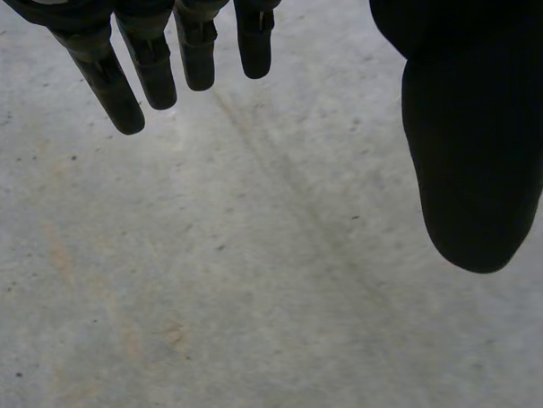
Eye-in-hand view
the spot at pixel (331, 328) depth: 0.502 m
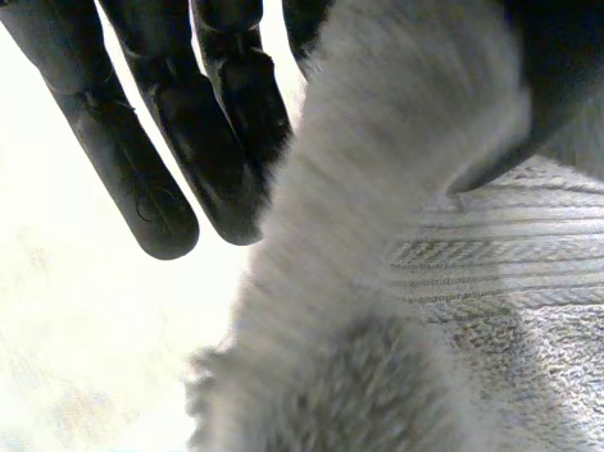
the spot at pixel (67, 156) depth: 0.639 m
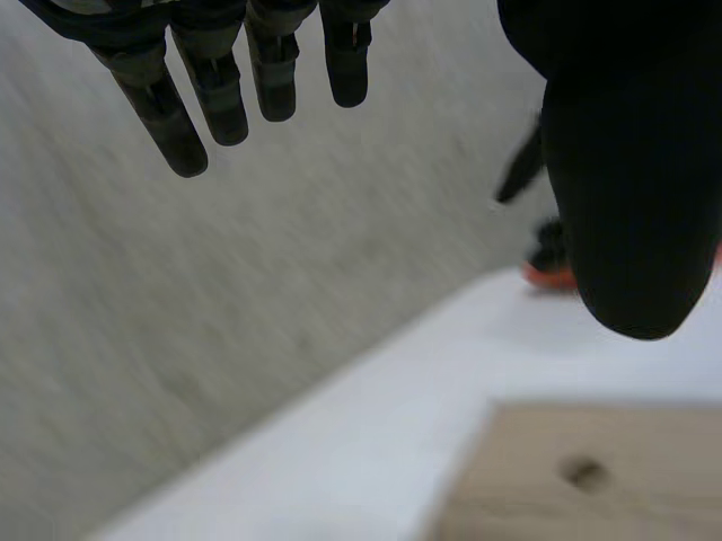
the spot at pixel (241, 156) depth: 0.664 m
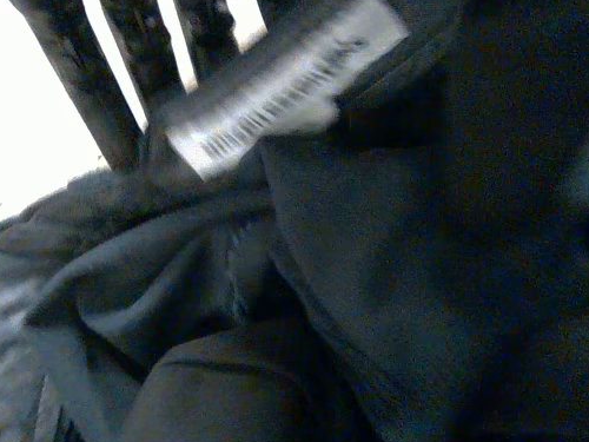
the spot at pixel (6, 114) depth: 0.496 m
